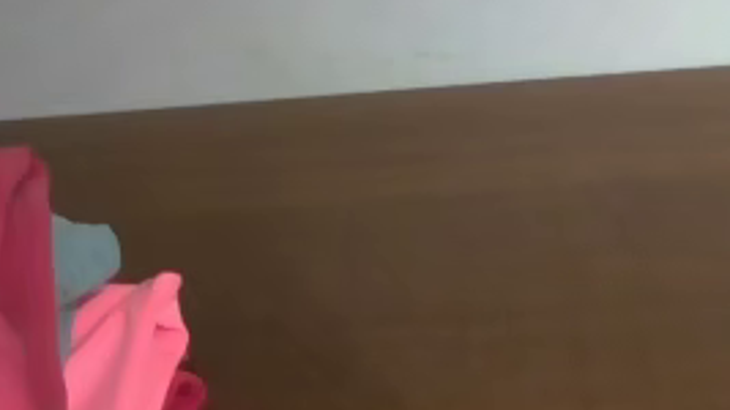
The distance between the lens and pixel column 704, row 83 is 0.574 m.
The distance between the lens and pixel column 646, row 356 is 0.355 m.
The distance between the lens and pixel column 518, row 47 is 0.608 m.
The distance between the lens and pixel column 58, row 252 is 0.349 m.
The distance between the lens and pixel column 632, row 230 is 0.435 m.
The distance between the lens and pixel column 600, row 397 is 0.340 m.
